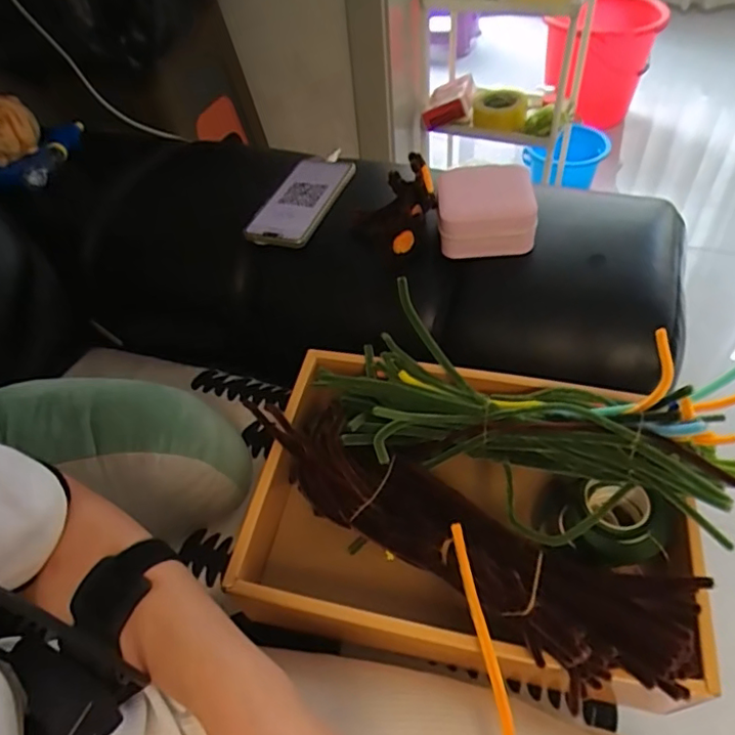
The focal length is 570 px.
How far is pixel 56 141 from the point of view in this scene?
770 mm

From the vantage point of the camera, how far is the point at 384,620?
40.2 cm

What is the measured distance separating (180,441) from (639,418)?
0.377 metres

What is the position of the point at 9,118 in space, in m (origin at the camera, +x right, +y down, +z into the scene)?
(-0.451, -0.315, 0.719)

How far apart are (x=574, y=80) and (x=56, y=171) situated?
1021 mm

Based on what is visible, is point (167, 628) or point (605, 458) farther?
point (605, 458)

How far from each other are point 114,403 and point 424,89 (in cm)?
110.5

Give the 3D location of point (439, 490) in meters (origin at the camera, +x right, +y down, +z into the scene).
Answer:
(0.058, 0.099, 0.459)

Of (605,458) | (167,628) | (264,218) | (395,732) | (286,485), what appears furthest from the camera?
(264,218)

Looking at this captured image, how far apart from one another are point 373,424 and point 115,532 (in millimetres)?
212

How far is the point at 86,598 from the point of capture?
1.038 feet

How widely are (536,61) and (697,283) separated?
1.243 m

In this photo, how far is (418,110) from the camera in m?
1.279

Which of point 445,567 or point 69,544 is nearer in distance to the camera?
point 69,544

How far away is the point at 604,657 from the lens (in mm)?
356

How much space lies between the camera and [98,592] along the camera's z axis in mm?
318

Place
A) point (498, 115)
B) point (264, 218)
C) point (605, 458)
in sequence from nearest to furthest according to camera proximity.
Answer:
point (605, 458), point (264, 218), point (498, 115)

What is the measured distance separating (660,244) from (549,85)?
114.7 centimetres

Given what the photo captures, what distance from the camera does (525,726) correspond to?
15.64 inches

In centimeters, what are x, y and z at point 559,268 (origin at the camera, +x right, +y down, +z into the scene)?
(20.0, -10.3, 59.4)

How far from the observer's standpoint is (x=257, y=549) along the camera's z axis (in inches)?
19.78

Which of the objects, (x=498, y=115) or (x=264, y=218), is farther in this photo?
(x=498, y=115)

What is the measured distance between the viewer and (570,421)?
0.452 metres
